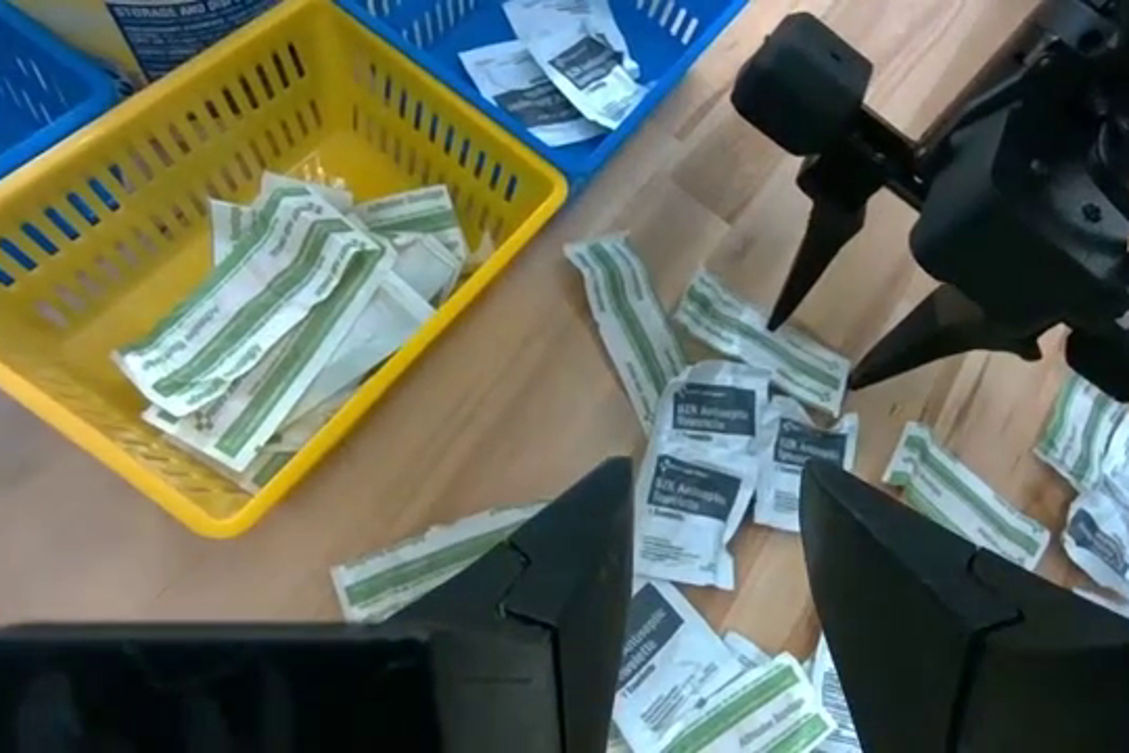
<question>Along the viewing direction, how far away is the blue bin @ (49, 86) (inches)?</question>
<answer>8.4 in</answer>
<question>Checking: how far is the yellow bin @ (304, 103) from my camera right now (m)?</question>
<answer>0.250 m</answer>
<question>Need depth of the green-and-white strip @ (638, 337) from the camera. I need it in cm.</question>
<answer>28.4 cm</answer>
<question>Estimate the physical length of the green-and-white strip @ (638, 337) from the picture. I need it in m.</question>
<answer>0.071 m</answer>
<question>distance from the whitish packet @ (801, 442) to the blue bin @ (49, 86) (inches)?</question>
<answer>11.5 in</answer>
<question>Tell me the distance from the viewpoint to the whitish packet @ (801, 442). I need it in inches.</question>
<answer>11.5 in</answer>
